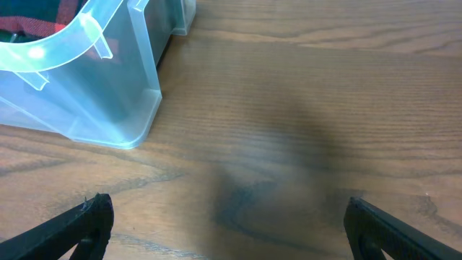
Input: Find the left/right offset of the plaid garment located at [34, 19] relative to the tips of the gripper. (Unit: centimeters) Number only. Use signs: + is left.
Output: +16.4
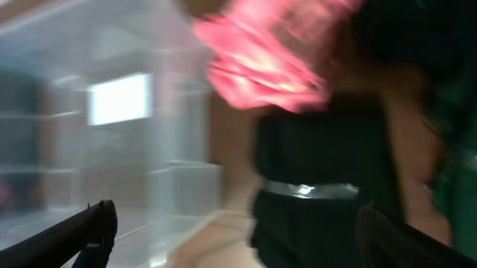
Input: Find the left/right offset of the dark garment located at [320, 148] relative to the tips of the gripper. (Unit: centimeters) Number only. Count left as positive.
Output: -8.2
